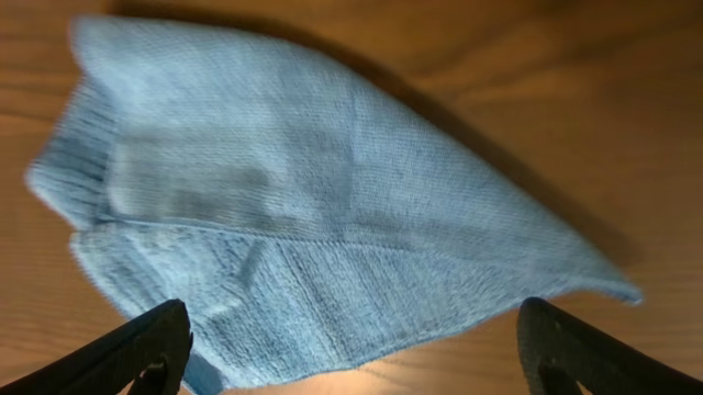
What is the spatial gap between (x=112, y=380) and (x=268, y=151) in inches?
4.93

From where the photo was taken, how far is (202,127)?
19.5 centimetres

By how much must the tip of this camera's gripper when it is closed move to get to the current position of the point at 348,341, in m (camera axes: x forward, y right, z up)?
(0.129, 0.001, -0.057)

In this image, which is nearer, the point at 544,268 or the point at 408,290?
the point at 544,268

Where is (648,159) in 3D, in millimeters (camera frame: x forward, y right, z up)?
(167, 142, 17)

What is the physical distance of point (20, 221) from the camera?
0.845 feet

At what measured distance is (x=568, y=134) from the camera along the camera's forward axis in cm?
17.1

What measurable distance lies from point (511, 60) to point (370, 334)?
0.171 m

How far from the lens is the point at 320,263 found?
0.215 meters

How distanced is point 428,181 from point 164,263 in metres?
0.155

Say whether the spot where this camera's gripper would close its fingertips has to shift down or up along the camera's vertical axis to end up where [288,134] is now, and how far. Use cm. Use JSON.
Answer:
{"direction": "up", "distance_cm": 6.5}

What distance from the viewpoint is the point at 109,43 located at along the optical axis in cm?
18.1

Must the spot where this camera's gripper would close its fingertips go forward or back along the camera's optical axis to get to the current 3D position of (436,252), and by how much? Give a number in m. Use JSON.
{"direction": "forward", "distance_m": 0.079}

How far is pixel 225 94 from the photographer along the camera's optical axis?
0.184m

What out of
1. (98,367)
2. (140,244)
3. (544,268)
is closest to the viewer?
(98,367)

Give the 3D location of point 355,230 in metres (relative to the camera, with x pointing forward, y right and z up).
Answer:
(0.178, 0.004, -0.018)

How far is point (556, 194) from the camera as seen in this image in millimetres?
180

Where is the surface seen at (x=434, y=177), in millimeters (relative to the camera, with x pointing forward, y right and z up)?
(168, 41, 9)

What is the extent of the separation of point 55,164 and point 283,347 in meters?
0.176

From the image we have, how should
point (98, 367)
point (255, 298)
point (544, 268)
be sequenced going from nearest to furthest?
point (98, 367) < point (544, 268) < point (255, 298)

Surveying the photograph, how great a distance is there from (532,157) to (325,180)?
0.104 m

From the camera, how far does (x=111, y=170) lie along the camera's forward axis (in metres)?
0.207

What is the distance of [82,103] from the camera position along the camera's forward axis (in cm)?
20.7

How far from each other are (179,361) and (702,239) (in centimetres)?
23.0

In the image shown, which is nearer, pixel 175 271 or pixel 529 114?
pixel 529 114

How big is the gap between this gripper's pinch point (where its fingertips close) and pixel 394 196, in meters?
0.091

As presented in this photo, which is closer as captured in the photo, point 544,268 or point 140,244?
point 544,268
